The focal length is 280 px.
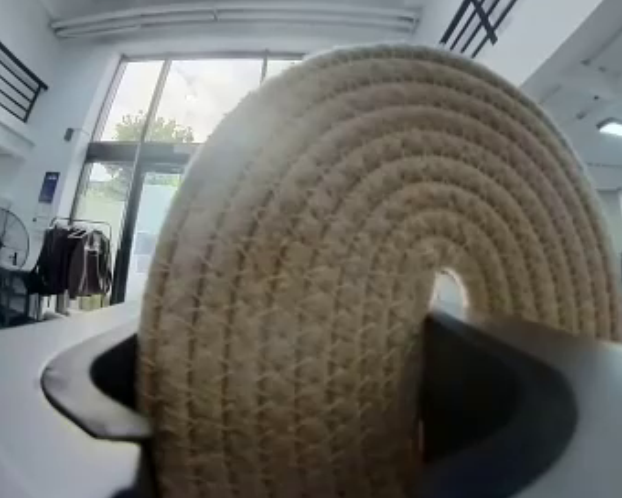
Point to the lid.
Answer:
(381, 295)

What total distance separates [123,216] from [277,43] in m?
3.359

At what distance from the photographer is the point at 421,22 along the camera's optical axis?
2.848 metres

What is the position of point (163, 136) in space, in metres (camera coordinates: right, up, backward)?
(-2.097, 1.496, -3.325)

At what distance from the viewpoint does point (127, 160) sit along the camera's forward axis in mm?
3207

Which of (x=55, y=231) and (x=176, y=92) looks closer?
(x=55, y=231)

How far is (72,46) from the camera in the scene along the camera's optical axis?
3005 mm

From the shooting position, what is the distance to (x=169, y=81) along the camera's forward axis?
3403 millimetres

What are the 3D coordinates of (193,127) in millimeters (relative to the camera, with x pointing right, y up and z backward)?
(-1665, 1634, -3355)

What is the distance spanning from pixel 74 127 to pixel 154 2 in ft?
8.246

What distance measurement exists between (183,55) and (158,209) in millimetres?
2613

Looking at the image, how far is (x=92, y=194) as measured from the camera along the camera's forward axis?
10.509 feet

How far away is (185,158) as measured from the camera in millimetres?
3263

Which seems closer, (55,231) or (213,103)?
(55,231)

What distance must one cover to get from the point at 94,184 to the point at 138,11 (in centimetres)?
272.7

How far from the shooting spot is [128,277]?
10.323 feet

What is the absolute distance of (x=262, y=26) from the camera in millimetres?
3181
